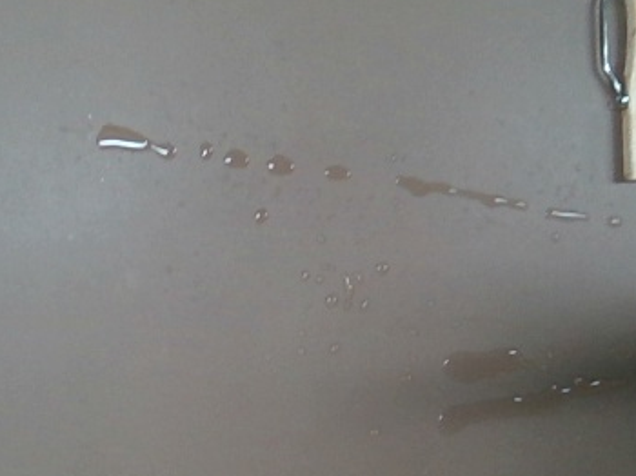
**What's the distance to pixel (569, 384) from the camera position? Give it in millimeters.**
That's 607mm.

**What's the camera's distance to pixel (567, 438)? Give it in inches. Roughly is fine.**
It's about 24in away.

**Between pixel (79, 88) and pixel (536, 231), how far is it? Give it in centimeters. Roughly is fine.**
Best guess: 39cm.

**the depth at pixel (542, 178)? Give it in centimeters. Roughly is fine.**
The depth is 60cm.

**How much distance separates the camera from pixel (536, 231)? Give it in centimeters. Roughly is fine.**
I'd say 60cm.

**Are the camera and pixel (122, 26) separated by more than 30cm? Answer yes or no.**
yes

